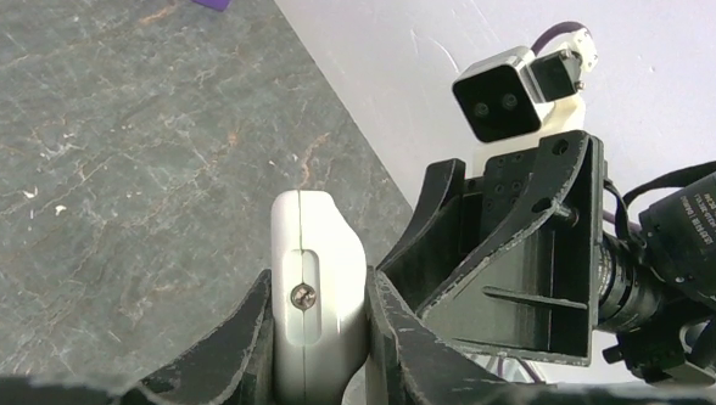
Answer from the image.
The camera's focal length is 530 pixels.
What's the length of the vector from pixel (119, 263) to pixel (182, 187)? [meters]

Roughly 0.112 meters.

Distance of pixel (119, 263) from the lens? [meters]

Roughly 0.434 meters.

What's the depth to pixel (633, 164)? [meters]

Roughly 0.713 meters.

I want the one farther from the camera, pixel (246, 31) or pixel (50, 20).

Pixel (246, 31).

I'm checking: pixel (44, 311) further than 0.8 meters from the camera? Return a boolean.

False

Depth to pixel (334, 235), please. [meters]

Roughly 0.111 meters.

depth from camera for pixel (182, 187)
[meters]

Roughly 0.521 meters.

